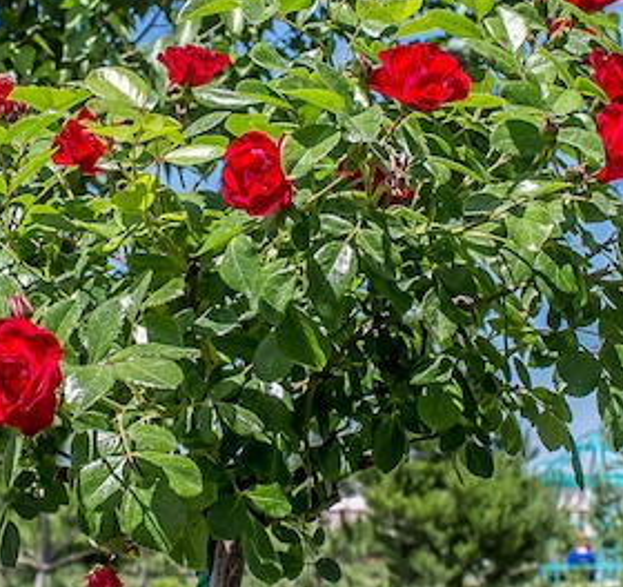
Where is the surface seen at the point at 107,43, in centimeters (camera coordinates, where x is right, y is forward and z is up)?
(-53, 378, 66)

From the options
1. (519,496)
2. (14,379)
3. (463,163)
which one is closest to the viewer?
(14,379)

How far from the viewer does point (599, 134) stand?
197cm

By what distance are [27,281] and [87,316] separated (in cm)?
17

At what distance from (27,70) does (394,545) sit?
15.1 m

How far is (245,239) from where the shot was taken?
1.91 metres

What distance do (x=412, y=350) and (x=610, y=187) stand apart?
1.46 feet

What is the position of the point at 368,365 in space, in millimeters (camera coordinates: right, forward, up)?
(92, 2397, -117)

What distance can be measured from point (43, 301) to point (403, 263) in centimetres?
55

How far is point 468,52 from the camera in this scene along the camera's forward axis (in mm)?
2610

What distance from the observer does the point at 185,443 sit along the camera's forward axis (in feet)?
7.04

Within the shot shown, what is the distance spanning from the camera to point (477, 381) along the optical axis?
2248 mm

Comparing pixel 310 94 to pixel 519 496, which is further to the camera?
pixel 519 496

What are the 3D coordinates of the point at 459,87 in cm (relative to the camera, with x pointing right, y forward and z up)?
(19, 189, 27)

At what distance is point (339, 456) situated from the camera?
2.34m

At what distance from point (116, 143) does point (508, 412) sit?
747 millimetres

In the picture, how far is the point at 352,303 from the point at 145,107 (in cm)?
42

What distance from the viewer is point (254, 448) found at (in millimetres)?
2199

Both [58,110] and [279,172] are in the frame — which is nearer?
[279,172]

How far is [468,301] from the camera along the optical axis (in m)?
2.25

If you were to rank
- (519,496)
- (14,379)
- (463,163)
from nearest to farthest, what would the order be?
(14,379)
(463,163)
(519,496)

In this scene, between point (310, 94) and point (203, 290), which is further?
point (203, 290)

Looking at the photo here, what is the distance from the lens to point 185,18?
2306 mm
